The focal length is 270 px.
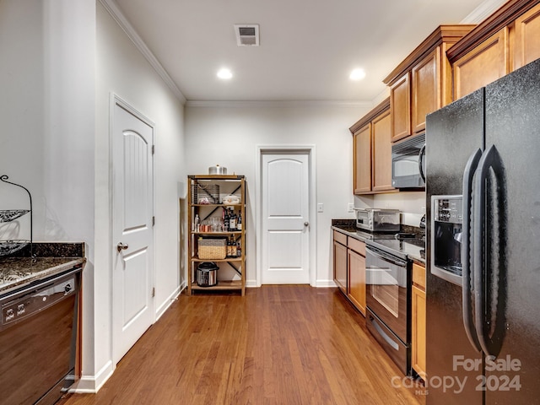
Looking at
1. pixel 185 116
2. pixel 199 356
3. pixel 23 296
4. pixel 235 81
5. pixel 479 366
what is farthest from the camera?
pixel 185 116

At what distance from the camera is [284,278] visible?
398 cm

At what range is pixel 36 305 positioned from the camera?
141 cm

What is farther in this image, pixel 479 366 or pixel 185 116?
pixel 185 116

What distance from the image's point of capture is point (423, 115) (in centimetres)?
206

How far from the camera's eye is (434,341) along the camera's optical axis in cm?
135

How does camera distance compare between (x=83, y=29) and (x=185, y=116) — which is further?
(x=185, y=116)

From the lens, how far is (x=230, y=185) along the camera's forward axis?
385cm

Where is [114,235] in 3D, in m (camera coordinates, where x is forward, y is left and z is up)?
(2.01, 1.16, -0.25)

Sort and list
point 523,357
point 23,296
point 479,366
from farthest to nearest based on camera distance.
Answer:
1. point 23,296
2. point 479,366
3. point 523,357

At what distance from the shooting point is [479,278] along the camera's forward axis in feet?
3.24

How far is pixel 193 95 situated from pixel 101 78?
76.3 inches

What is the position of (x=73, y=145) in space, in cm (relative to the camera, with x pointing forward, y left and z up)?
(177, 129, 37)

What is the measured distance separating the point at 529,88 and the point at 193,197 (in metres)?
3.46

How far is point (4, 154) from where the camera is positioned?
1.76 metres

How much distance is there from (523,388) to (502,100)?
975 mm

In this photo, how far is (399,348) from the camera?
197cm

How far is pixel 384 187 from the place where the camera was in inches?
116

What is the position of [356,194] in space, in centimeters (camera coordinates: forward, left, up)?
(385, -123, 11)

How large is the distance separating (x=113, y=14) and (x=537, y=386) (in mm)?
3010

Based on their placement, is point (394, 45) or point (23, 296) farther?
point (394, 45)

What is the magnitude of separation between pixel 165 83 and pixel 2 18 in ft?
4.81

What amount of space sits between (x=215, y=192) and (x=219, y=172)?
330 millimetres
